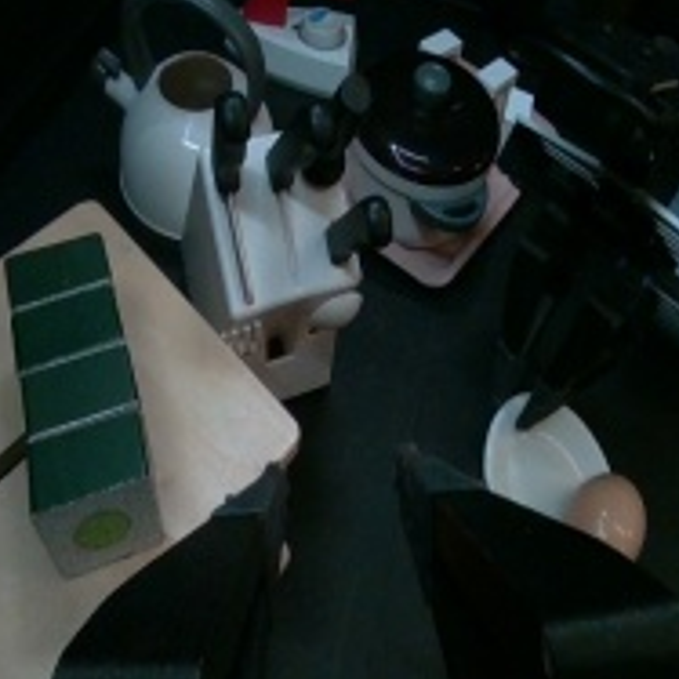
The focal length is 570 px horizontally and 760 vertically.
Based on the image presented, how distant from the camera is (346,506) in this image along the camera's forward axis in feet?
1.136

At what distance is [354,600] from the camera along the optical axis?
31.9cm

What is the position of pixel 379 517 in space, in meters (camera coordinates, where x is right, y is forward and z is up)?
(0.024, 0.344, -0.082)

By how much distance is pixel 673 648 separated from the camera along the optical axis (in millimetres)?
70

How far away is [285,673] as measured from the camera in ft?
0.988

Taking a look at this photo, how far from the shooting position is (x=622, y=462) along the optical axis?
38.3 cm

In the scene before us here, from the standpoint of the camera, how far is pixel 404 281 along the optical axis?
436 millimetres

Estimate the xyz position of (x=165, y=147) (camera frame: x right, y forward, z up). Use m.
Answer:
(-0.124, 0.410, 0.102)

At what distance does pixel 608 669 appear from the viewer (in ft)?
0.227

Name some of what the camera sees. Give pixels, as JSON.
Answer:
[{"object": "kettle", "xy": [194, 88]}, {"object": "egg", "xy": [615, 510]}]

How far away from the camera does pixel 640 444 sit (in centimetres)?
39.2
